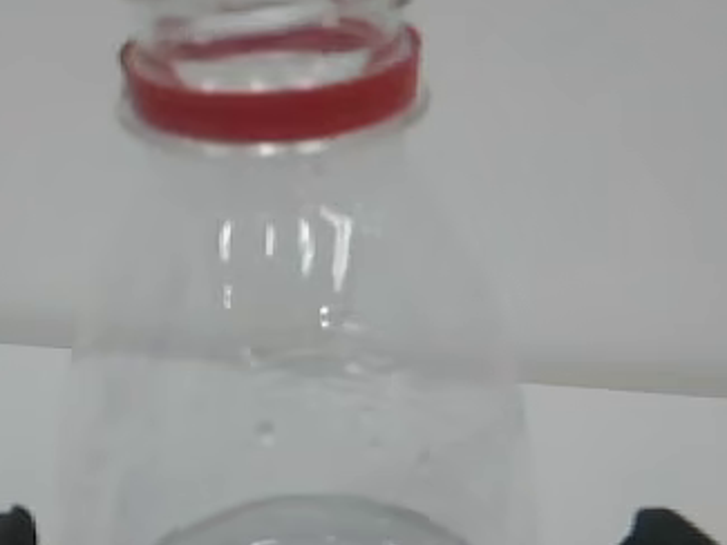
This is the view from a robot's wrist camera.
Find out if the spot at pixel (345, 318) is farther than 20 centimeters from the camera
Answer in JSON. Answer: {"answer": true}
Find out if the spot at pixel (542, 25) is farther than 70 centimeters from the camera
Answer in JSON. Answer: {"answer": false}
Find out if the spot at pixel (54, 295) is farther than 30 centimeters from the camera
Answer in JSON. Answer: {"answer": true}
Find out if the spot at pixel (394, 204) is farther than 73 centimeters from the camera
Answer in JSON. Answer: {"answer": false}
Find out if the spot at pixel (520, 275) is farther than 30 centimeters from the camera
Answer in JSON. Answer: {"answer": true}
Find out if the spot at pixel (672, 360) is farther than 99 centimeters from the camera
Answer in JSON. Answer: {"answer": false}
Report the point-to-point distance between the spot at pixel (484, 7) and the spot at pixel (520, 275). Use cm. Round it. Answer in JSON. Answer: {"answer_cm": 11}
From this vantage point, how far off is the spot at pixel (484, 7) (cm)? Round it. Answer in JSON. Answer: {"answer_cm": 38}
